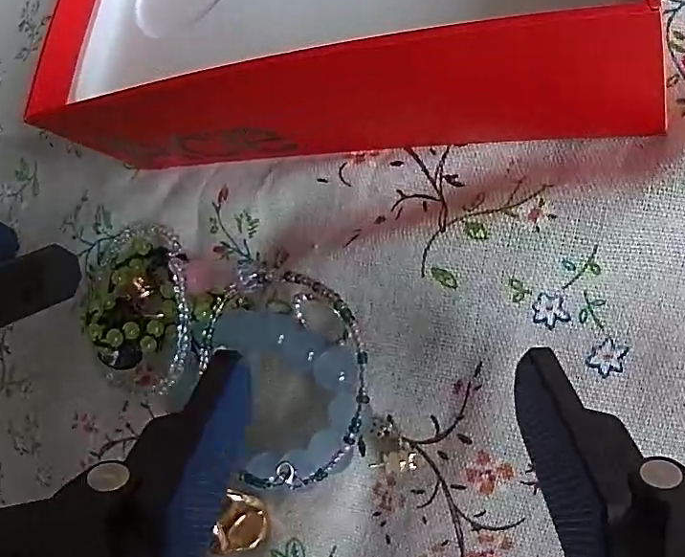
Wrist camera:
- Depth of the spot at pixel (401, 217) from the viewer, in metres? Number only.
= 0.154
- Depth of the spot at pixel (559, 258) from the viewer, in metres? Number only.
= 0.130
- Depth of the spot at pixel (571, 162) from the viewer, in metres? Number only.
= 0.133
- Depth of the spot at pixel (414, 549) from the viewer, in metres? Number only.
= 0.141
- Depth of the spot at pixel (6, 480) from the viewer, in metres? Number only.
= 0.226
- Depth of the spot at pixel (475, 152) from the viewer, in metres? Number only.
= 0.149
